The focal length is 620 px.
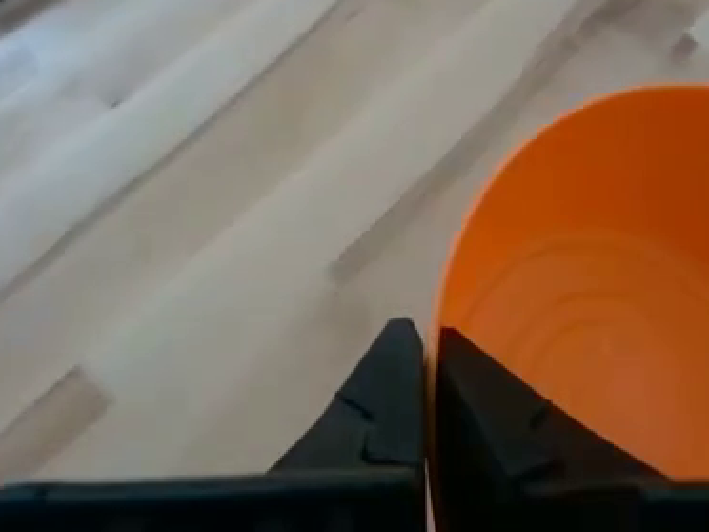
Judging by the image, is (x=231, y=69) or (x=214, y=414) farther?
(x=231, y=69)

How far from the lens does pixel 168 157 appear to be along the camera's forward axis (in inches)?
11.34

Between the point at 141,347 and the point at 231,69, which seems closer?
the point at 141,347

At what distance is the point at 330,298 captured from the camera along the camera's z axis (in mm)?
263

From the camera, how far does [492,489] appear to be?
0.221 feet

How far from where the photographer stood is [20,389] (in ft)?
0.83

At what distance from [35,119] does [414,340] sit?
0.27 m

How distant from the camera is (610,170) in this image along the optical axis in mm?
131

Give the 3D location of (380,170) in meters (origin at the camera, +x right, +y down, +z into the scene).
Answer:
(0.012, -0.044, 0.284)

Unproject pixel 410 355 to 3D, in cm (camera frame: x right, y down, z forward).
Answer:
(0.8, 1.3, 9.1)

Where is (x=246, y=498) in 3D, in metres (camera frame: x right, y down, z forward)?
(-0.006, 0.013, 0.036)

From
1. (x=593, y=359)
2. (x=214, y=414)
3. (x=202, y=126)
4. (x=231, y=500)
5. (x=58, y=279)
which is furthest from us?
(x=202, y=126)

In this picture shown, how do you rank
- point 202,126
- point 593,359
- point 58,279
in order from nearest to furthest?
point 593,359 < point 58,279 < point 202,126

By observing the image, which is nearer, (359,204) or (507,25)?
(359,204)

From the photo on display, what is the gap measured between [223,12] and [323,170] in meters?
0.11

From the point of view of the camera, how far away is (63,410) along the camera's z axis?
0.817 ft

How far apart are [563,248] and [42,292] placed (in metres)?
0.22

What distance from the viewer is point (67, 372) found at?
25.4 centimetres

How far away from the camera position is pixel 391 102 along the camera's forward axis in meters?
0.30

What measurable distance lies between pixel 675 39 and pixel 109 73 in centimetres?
28.8

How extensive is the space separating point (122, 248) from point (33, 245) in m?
0.04

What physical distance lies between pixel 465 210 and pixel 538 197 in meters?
0.15

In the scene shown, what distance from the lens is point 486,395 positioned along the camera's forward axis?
0.08 meters
